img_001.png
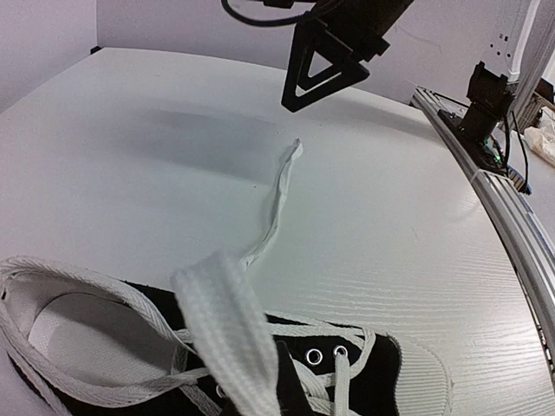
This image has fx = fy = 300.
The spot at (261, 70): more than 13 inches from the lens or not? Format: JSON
{"value": true}
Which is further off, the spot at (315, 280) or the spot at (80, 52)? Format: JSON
{"value": "spot at (80, 52)"}
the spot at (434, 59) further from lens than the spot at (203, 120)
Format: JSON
{"value": true}
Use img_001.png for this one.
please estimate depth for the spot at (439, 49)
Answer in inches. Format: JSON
{"value_in": 20.4}
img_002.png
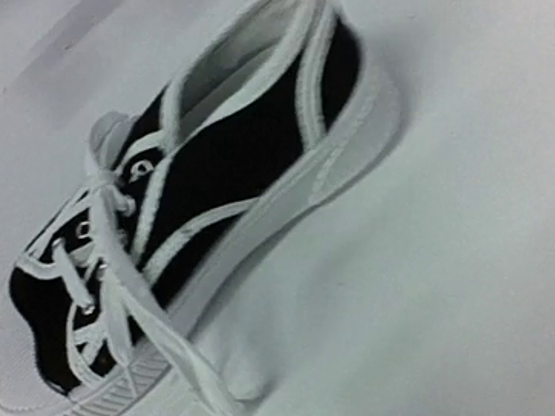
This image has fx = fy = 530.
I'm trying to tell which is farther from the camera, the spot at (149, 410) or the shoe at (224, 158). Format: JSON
{"value": "spot at (149, 410)"}
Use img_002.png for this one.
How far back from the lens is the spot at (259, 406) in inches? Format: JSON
{"value_in": 8.4}
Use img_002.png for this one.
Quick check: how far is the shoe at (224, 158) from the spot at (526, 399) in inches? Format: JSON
{"value_in": 5.9}
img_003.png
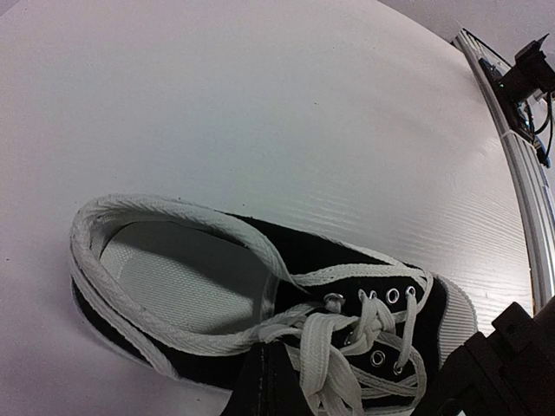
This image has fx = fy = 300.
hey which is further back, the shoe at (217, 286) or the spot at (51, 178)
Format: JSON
{"value": "spot at (51, 178)"}
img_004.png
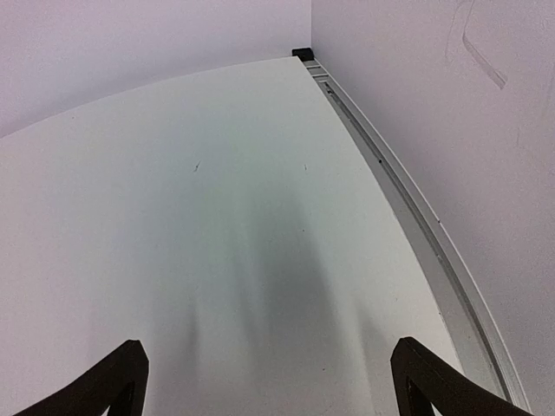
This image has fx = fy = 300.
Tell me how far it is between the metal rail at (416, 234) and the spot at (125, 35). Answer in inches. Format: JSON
{"value_in": 16.4}
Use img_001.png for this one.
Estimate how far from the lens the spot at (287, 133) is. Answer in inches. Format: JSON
{"value_in": 14.0}
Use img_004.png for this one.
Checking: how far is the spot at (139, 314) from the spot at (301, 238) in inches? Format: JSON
{"value_in": 4.6}
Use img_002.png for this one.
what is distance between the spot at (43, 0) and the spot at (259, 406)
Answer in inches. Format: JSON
{"value_in": 15.4}
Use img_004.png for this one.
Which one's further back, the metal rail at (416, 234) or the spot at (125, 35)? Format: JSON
{"value": "spot at (125, 35)"}
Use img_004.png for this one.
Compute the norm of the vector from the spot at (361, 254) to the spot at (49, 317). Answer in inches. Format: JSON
{"value_in": 8.8}
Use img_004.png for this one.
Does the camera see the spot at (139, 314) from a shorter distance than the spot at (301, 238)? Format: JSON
{"value": true}
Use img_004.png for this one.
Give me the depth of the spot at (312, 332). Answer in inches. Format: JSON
{"value_in": 6.1}
